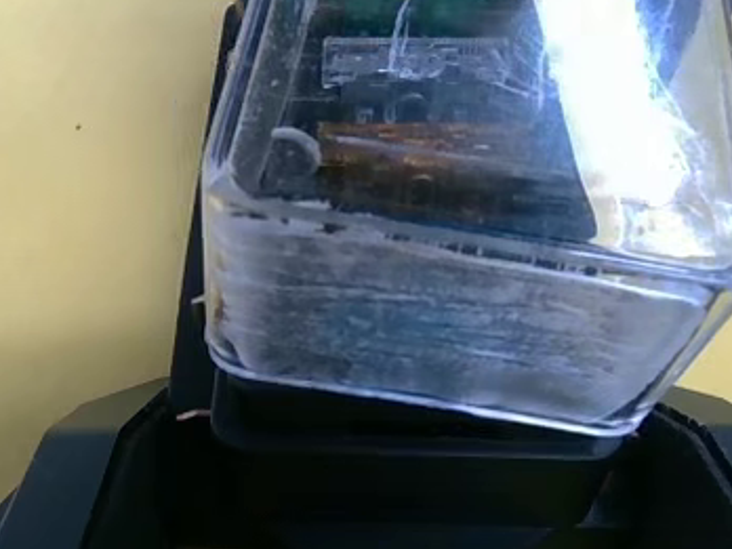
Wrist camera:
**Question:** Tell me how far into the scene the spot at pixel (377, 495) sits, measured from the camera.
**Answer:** approximately 7.8 centimetres

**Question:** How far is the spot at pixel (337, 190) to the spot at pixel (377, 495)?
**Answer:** approximately 3.0 centimetres

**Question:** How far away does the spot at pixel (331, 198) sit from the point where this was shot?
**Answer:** approximately 6.8 centimetres

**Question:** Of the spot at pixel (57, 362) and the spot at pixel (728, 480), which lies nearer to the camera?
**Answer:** the spot at pixel (728, 480)

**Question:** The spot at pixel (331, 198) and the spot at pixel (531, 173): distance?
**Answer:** approximately 1.7 centimetres

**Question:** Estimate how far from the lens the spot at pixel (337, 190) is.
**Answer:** approximately 6.8 centimetres

